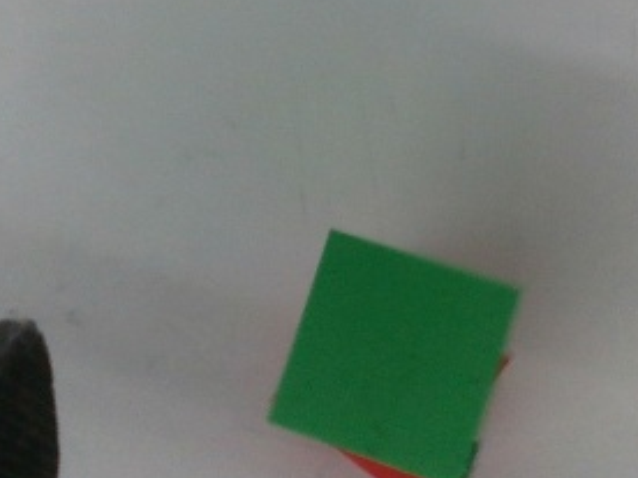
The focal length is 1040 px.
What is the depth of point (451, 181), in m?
0.362
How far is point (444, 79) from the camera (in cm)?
37.1
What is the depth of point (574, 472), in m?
0.335
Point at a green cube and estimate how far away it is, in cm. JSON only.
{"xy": [403, 326], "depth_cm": 25.7}
